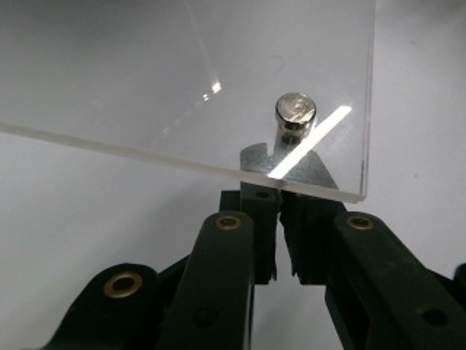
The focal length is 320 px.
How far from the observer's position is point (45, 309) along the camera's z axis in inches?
4.27

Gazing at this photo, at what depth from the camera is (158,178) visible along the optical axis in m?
0.132

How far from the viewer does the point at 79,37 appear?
0.145 meters

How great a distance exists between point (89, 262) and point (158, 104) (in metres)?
0.068

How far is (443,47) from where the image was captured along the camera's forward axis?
198mm

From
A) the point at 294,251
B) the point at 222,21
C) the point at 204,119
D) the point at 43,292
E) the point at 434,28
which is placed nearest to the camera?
the point at 294,251

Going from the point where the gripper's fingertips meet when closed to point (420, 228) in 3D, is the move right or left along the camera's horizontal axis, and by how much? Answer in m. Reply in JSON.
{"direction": "right", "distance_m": 0.071}

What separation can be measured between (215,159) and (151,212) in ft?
0.107

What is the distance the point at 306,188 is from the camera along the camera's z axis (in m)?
0.087

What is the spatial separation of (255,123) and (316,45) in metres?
0.070

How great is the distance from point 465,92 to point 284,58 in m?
0.118

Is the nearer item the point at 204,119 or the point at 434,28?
the point at 204,119

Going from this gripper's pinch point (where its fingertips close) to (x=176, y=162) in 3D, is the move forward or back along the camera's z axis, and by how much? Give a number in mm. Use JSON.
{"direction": "forward", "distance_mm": 19}

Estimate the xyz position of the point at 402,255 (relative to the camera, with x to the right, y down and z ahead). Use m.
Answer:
(0.034, 0.016, 0.061)

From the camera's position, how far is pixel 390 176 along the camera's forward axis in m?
0.151

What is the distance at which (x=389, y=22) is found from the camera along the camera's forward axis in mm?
198

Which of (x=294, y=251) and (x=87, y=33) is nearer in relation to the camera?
(x=294, y=251)

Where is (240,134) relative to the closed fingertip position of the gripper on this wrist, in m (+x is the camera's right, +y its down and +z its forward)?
(-0.014, -0.020, 0.030)

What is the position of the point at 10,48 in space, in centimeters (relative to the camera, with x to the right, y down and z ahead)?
(-9.3, -5.3, 13.9)

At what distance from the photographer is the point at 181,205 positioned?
0.424ft

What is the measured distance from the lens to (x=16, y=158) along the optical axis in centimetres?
12.6

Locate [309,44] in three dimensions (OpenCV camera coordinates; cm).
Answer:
(4.4, -7.4, 17.7)

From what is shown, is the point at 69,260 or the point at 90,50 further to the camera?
the point at 90,50

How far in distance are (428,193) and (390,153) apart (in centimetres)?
2.7

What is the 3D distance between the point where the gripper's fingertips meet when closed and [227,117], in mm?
48

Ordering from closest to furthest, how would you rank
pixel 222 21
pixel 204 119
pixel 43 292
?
1. pixel 43 292
2. pixel 204 119
3. pixel 222 21

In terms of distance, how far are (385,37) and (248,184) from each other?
0.537ft
